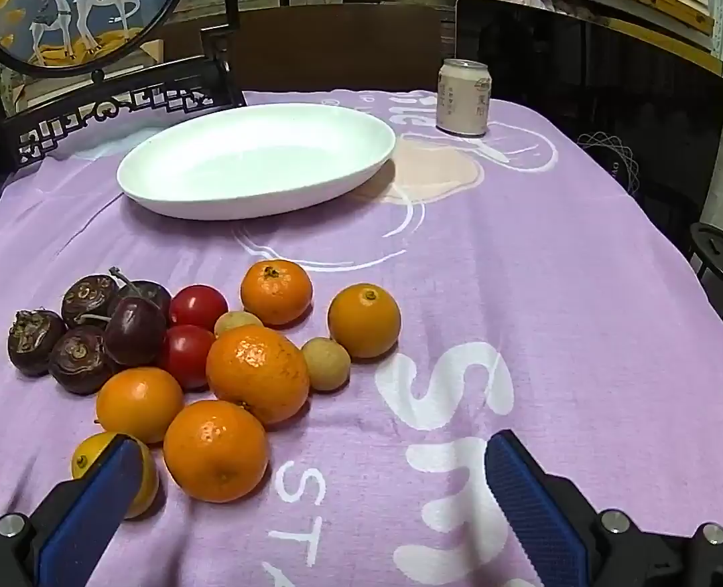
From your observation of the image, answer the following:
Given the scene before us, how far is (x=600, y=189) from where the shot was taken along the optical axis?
0.354 meters

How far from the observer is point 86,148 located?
0.473 metres

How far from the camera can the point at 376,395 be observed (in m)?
0.189

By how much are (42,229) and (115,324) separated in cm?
26.0

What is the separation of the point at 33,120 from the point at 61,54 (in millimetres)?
106

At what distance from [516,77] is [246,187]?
0.958 meters

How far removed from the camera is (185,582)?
0.379 ft

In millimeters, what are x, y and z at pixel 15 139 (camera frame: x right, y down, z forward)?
(-481, -234, 401)

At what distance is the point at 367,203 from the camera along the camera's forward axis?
1.068ft

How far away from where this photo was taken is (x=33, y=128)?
0.408 m

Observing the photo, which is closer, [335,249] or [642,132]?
[335,249]

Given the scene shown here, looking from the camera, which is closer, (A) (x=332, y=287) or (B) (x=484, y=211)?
(A) (x=332, y=287)

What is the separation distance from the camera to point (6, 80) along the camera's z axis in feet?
3.073

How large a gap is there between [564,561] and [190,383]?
165 millimetres

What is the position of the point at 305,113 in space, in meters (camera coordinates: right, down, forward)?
(-0.059, -0.208, 0.439)

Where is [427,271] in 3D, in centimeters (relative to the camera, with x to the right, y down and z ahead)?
(4.2, -1.4, 25.9)

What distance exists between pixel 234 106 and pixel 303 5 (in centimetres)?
75.8

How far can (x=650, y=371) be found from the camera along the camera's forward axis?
19.4cm

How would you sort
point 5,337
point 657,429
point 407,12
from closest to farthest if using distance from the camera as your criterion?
1. point 657,429
2. point 5,337
3. point 407,12

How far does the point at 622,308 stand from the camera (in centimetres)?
23.3

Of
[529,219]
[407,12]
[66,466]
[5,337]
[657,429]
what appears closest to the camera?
[66,466]

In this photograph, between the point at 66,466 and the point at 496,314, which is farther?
the point at 496,314

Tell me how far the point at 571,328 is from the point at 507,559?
140 millimetres
